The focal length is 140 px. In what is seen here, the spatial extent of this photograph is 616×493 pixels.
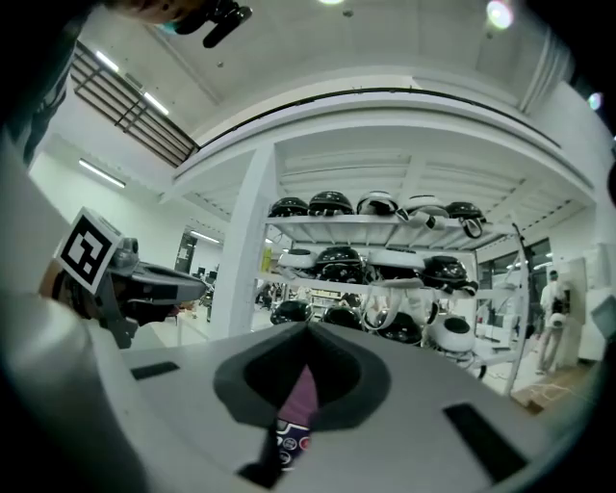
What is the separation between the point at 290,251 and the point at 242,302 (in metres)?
0.51

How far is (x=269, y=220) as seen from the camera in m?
1.08

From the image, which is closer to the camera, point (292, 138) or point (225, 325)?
point (225, 325)

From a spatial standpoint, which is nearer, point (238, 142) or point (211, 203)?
point (238, 142)

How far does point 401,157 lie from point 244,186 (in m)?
1.75

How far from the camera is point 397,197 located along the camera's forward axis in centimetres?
206.5

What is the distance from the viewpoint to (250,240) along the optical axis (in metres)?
1.02

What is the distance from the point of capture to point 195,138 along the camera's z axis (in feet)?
11.11

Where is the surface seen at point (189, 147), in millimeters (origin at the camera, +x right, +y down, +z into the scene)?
(-2722, -2296, 2359)

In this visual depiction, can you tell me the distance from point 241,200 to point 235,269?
0.56 meters

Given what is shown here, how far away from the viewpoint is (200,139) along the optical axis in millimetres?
3443

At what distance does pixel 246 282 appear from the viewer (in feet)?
3.25

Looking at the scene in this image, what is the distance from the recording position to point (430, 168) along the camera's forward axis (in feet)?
4.56

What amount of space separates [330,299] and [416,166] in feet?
17.57

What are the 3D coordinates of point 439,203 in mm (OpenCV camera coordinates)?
(798, -273, 689)

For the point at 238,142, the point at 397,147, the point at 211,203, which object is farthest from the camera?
the point at 211,203

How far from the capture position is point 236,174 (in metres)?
1.67
